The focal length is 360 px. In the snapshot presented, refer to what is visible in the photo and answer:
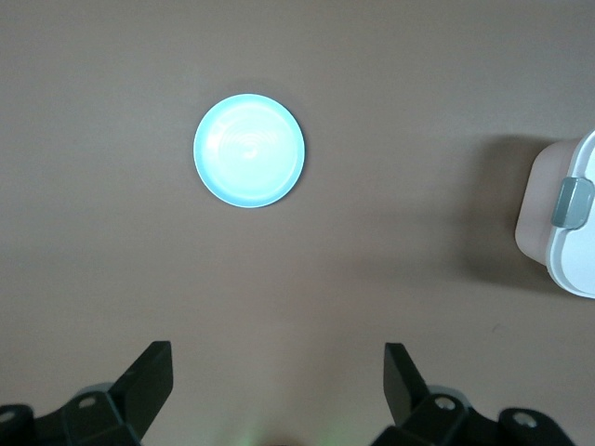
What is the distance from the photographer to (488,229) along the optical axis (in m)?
0.618

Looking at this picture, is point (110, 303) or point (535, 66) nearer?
point (535, 66)

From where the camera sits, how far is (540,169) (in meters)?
0.555

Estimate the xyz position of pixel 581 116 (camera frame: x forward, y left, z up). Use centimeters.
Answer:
(58.1, -45.7, 18.0)

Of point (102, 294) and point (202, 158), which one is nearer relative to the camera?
point (202, 158)

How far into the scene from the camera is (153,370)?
134mm

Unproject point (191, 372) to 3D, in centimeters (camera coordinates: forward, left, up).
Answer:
(68.5, 20.9, -27.7)

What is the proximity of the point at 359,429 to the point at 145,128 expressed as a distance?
680 millimetres

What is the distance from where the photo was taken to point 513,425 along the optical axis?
9.4cm

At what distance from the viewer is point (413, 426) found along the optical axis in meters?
0.095

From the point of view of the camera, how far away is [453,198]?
61.1cm

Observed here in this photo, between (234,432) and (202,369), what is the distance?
5.77 inches

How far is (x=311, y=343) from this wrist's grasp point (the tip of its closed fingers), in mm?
524

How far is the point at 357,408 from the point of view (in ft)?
2.242

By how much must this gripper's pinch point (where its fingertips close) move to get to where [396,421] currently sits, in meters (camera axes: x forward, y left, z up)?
(-0.033, -0.046, -0.009)

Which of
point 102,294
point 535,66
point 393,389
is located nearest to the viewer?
point 393,389

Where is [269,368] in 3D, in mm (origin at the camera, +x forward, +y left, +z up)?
(677, 59, -266)

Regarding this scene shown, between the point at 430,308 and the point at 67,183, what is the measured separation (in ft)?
2.244

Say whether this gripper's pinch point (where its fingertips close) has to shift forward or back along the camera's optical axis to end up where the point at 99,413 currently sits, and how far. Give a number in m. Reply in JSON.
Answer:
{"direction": "back", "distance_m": 0.063}

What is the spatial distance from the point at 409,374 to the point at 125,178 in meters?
0.626

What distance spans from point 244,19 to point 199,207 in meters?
0.318

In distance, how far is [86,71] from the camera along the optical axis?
0.600 metres

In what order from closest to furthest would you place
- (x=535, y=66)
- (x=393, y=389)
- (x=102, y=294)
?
(x=393, y=389), (x=535, y=66), (x=102, y=294)

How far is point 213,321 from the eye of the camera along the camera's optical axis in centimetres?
66.6

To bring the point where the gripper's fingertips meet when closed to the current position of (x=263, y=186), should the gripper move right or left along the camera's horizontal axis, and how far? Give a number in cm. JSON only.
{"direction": "left", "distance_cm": 5.2}

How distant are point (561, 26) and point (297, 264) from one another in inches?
22.36

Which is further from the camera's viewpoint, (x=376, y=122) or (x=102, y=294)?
(x=102, y=294)
